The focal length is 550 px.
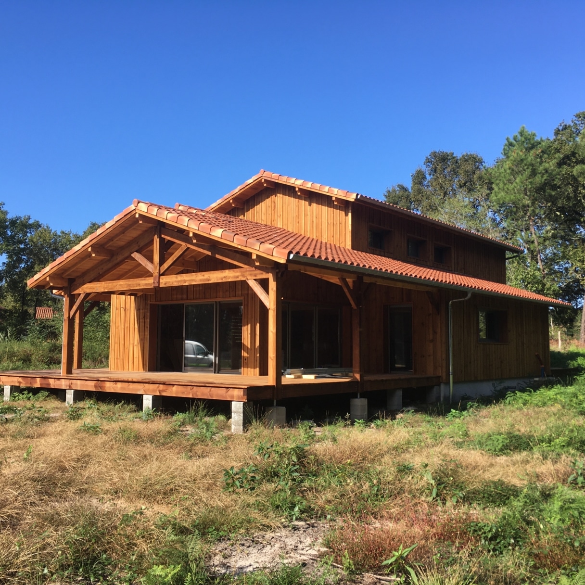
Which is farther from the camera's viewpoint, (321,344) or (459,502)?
(321,344)

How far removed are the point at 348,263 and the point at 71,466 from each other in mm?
5416

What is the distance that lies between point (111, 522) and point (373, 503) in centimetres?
211

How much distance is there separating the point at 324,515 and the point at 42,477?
8.66 ft

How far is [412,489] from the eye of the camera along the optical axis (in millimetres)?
4961

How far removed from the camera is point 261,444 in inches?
238

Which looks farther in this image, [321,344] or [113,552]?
[321,344]

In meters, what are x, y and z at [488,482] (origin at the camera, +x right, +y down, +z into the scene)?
(1.78, 1.73, 5.03)

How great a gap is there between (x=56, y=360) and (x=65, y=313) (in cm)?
956

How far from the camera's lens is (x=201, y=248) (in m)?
10.0

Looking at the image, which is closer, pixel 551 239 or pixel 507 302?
pixel 507 302

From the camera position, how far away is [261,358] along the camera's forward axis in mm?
12266

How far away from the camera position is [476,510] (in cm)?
449

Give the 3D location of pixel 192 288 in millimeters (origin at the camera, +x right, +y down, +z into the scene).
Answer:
(-2479, -101, 13641)

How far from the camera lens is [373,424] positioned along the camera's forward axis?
9.20 m

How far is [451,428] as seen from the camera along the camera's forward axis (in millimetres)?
8094

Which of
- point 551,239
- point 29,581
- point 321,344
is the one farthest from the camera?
point 551,239

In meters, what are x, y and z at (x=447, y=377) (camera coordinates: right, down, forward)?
(3.55, 1.96, 12.68)

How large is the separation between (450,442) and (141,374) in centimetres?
804

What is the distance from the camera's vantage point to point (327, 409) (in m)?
11.4

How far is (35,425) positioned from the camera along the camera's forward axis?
8461 mm

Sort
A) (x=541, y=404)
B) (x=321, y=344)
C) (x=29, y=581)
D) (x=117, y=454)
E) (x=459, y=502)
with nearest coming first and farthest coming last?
(x=29, y=581)
(x=459, y=502)
(x=117, y=454)
(x=541, y=404)
(x=321, y=344)

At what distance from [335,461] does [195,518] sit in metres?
1.98
